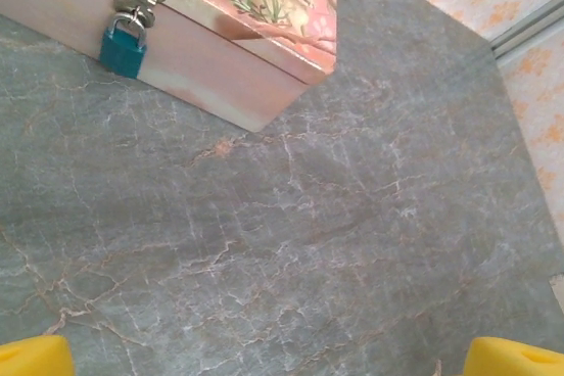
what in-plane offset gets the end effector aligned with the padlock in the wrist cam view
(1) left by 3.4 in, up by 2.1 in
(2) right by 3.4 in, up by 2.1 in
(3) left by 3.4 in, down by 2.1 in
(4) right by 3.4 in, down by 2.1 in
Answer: 1
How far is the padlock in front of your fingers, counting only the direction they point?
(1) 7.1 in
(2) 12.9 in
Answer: 1
